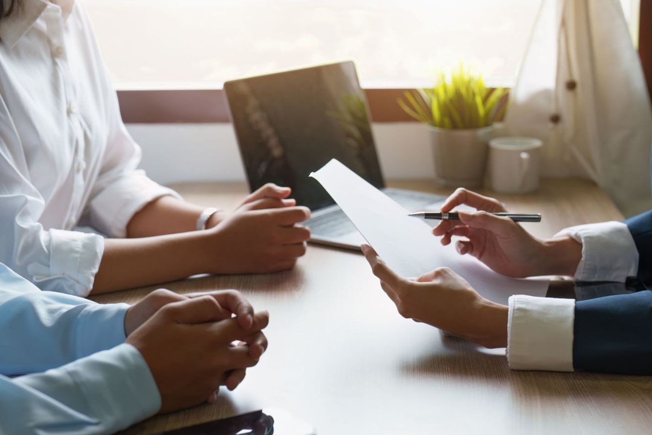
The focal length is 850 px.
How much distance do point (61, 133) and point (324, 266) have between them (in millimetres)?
482

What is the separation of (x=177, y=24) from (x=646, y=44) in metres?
1.13

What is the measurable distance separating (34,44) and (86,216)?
1.23 feet

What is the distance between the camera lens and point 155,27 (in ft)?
7.06

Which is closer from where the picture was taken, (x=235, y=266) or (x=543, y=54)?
(x=235, y=266)

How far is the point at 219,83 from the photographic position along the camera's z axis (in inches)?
81.6

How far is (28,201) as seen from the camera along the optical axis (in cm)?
121

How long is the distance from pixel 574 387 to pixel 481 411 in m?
0.12

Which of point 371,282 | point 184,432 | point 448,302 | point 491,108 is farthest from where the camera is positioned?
point 491,108

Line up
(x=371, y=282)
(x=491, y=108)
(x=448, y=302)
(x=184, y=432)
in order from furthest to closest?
(x=491, y=108)
(x=371, y=282)
(x=448, y=302)
(x=184, y=432)

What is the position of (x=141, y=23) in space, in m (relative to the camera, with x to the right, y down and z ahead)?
(-0.46, -0.48, 2.16)

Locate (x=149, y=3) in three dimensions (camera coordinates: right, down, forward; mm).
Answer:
(-440, -533, 2151)

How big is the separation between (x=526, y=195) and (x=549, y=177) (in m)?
0.20

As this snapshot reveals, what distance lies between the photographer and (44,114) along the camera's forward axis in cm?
135

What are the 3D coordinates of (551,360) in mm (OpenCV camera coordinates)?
(244, 155, 909)

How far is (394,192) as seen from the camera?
5.80 ft

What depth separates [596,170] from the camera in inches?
72.8

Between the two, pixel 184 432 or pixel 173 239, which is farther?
pixel 173 239

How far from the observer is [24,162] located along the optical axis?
1260mm

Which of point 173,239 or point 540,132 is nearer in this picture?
point 173,239

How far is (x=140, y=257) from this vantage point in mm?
1250

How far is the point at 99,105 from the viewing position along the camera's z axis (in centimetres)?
163

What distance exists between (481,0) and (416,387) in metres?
1.41
